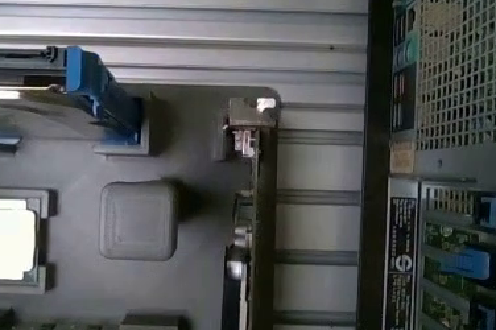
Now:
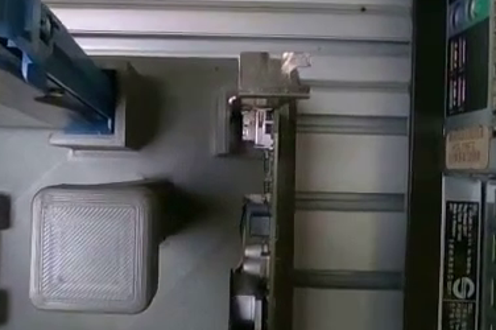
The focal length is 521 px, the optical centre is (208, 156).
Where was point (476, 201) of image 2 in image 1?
[414, 197]
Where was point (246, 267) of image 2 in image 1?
[236, 242]
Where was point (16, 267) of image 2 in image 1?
[62, 245]
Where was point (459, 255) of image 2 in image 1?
[401, 238]
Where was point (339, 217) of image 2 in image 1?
[311, 208]
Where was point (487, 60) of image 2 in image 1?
[414, 92]
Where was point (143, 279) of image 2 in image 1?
[168, 238]
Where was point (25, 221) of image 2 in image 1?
[69, 209]
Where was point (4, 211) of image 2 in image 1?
[53, 203]
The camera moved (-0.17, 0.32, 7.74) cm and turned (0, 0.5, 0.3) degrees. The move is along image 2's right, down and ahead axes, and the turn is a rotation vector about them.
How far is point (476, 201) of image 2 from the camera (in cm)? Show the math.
Same point in image 1: (414, 197)
Lens distortion: small
With the camera's turn undone = (414, 197) rotated by (0, -0.5, -0.3) degrees = (409, 196)
Disparity in x = 409 - 476 = -67 px
Pixels from centre = 409 - 208 = 201 px
Depth = (focal length * move right - pixels from centre * move ahead) / disparity = (521 * (-0.17) - 201 * 7.74) / (-67) = (-88.57 - 1555.74) / (-67) = -1644.31 / (-67) = 24.5 cm
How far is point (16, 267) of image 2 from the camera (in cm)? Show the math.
Same point in image 1: (62, 245)
Lens distortion: small
With the camera's turn undone = (62, 245) rotated by (0, -0.5, -0.3) degrees = (58, 246)
Disparity in x = 58 - 16 = 42 px
Pixels from centre = 58 - 208 = -150 px
Depth = (focal length * move right - pixels from centre * move ahead) / disparity = (521 * (-0.17) - (-150) * 7.74) / 42 = (-88.57 - (-1161)) / 42 = 1072.43 / 42 = 25.5 cm
